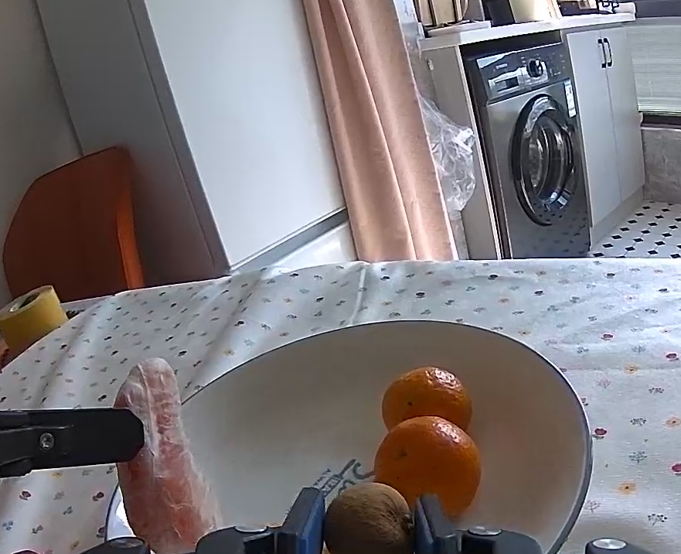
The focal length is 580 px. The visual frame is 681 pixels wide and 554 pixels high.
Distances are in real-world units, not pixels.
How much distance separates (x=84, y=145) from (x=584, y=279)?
1.313m

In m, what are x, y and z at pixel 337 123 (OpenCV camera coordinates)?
(-0.009, -0.337, 1.234)

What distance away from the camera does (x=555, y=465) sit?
0.198 m

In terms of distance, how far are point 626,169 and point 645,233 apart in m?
0.320

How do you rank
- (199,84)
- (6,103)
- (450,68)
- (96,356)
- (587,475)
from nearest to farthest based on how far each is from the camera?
(587,475) < (96,356) < (199,84) < (6,103) < (450,68)

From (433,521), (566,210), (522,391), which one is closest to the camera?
(433,521)

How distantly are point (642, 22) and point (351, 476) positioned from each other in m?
2.761

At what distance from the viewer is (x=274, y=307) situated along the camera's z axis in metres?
0.461

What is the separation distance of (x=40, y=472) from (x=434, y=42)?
1.455m

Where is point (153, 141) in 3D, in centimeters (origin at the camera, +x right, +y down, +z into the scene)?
(-37.5, -28.1, 110.3)

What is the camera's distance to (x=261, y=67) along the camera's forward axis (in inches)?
43.85

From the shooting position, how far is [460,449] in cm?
20.9

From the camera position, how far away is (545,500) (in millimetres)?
186

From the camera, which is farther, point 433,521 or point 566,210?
point 566,210

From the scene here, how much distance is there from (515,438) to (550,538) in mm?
73

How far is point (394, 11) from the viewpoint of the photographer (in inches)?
47.55

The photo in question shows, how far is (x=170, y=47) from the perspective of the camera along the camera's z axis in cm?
97.5

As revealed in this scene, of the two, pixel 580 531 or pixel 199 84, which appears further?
pixel 199 84

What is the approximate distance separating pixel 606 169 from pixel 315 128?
145.5cm

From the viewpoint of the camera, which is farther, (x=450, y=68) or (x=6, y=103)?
(x=450, y=68)

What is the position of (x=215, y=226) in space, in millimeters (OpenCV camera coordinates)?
(-238, -100, 1086)

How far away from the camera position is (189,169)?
105.3cm

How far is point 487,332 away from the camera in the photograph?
27.9 cm
